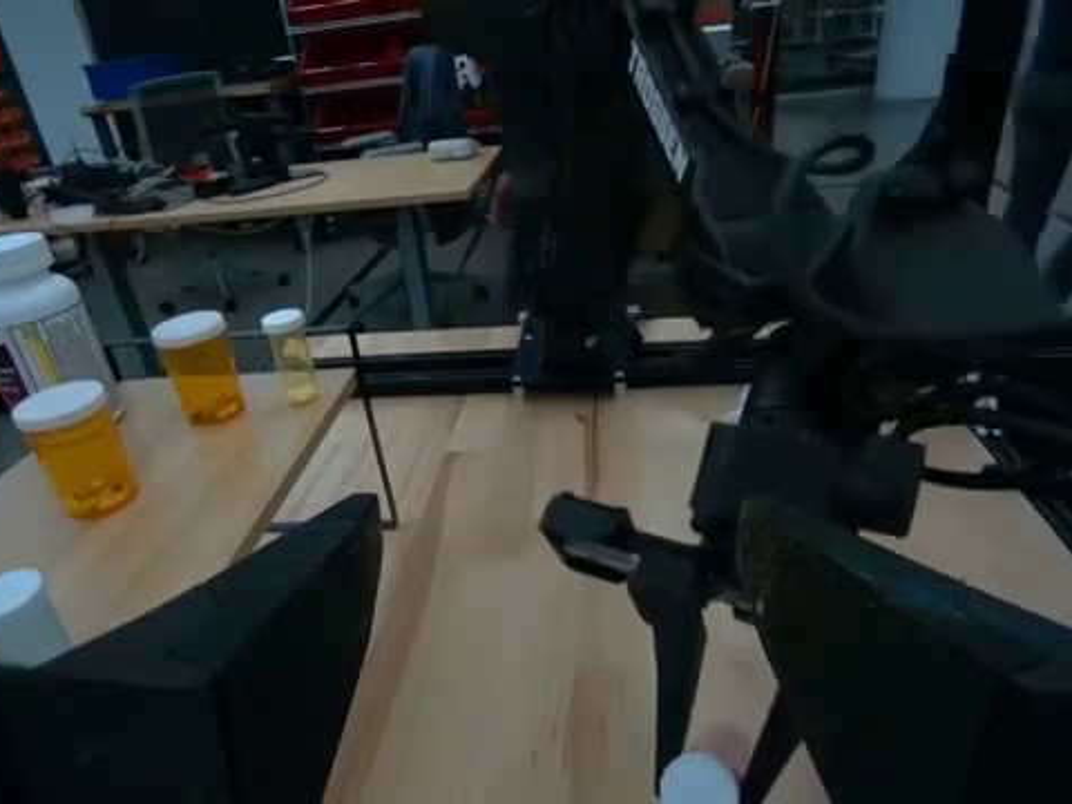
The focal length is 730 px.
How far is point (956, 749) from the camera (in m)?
0.065
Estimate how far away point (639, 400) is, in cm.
76.6
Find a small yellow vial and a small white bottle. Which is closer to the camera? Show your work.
Small yellow vial: at (63, 420), depth ≈ 37.2 cm
Small white bottle: at (27, 316), depth ≈ 44.1 cm
Depths: 37.2 < 44.1
Answer: small yellow vial
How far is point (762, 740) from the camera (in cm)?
26.0
